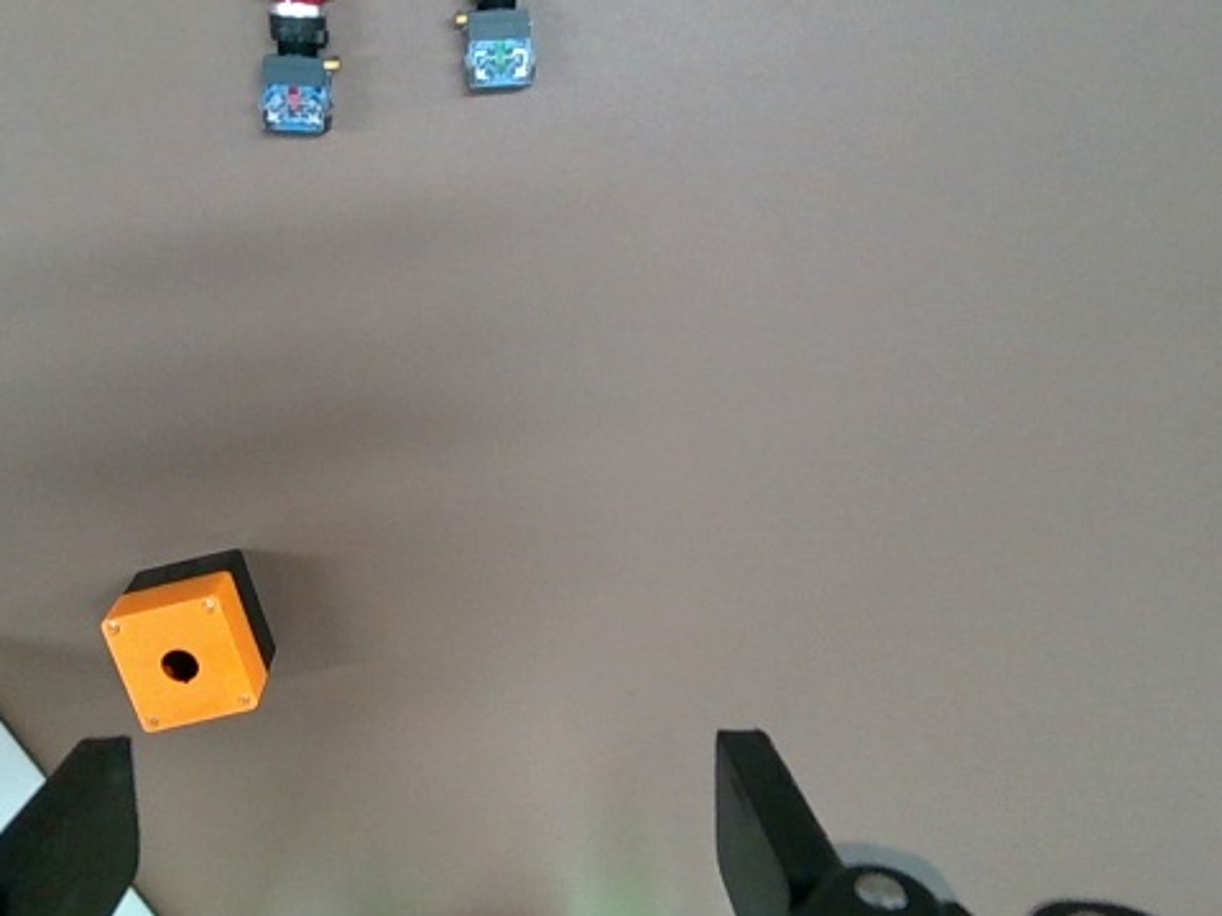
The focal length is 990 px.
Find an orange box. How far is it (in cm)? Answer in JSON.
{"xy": [187, 631], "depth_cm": 56.7}
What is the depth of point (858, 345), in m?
0.59
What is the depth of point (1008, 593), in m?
0.64
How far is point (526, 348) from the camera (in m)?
0.58
